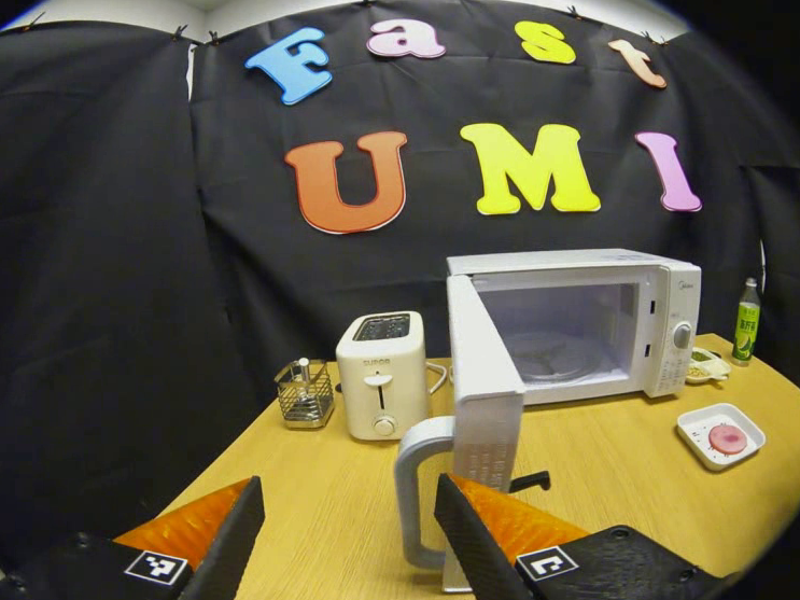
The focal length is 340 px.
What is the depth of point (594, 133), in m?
0.620
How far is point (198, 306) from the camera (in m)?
0.841
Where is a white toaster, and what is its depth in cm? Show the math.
Position in the image: (381, 349)
Opposite edges: (340, 380), (426, 373)
Size in pixels = √((426 - 340)² + (380 - 373)²) = 86 px
Actual size ≈ 11.9 cm
Depth = focal length × actual size / size in pixels = 340 × 11.9 / 86 = 47.0 cm
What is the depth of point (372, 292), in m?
0.846
